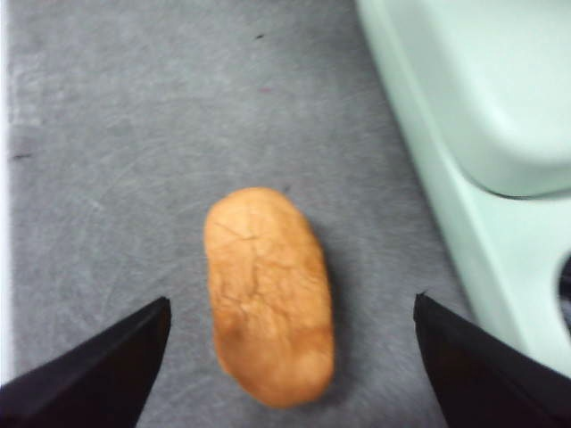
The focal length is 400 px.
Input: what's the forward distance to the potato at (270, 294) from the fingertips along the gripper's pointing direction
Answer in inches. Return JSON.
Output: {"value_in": 1.3}
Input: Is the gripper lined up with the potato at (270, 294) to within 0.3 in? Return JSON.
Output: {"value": false}
